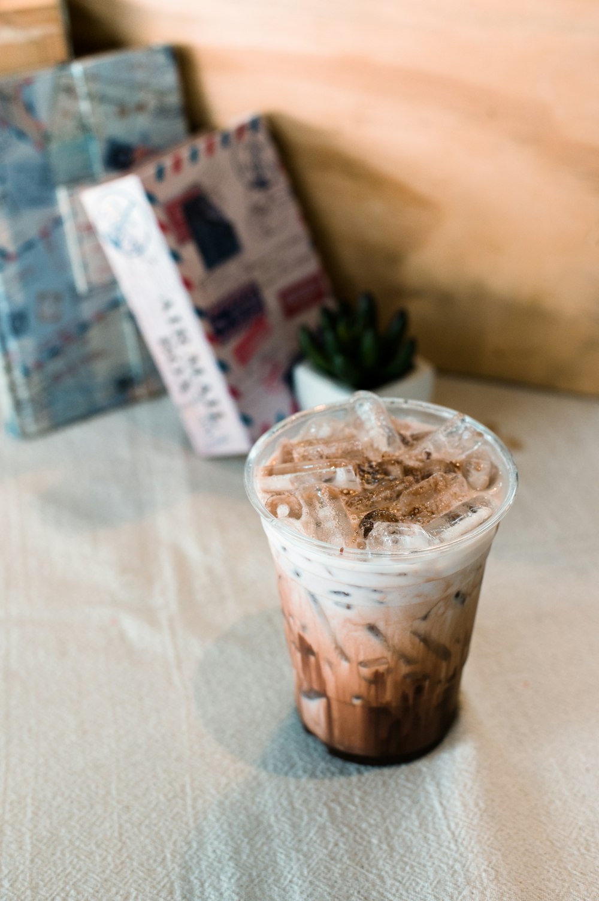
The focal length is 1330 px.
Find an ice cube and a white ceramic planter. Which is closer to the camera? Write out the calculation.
Ice cube: at (306, 475), depth ≈ 48.9 cm
White ceramic planter: at (338, 391), depth ≈ 66.7 cm
Compare the depths: 48.9 < 66.7
Closer: ice cube
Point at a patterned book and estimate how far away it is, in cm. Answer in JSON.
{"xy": [216, 279], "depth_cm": 67.1}
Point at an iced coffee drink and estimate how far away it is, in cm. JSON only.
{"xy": [378, 562], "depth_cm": 45.6}
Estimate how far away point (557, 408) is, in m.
0.720
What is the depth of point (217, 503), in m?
0.658
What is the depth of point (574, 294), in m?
0.700
